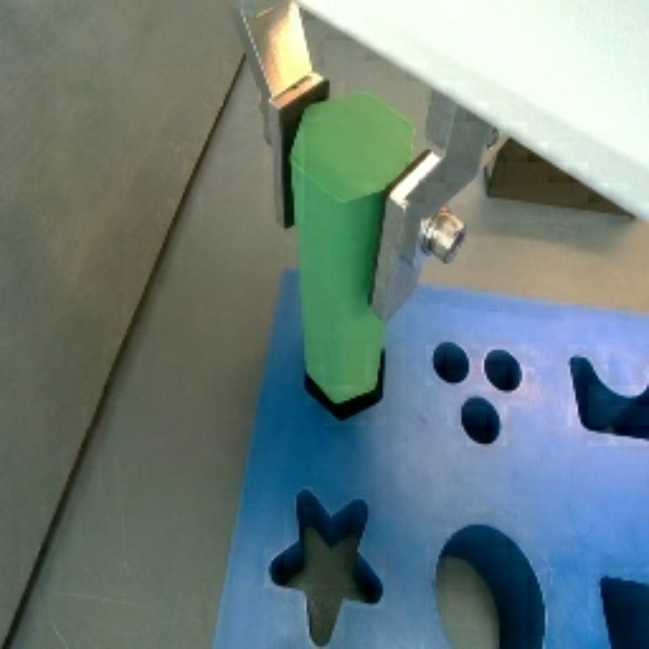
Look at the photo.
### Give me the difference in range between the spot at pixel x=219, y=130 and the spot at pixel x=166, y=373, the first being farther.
11.4 centimetres.

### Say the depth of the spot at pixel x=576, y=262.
29.8 centimetres.

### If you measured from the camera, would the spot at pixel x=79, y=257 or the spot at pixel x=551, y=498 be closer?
The spot at pixel x=551, y=498.

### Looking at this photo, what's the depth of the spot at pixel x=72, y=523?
22.4 centimetres.

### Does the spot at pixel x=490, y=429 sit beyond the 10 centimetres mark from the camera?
Yes.

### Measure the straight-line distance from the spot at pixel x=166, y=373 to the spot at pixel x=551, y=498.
22.6 centimetres.

